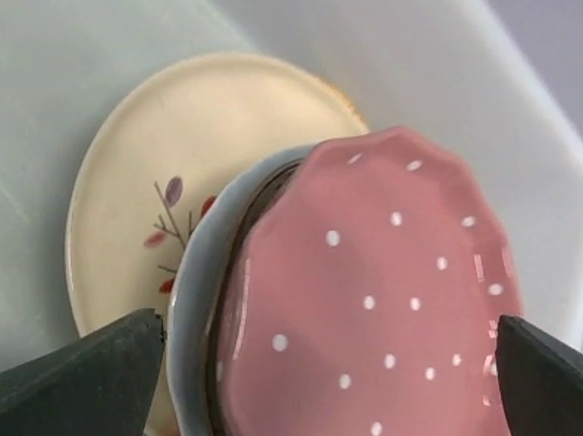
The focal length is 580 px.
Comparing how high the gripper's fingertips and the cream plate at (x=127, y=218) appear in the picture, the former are lower.
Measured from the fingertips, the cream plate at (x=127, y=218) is 0.142 m away.
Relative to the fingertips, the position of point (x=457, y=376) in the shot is lower.
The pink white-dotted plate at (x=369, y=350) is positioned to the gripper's right.
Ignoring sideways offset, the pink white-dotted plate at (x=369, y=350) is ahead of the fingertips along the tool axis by 0.047 m.
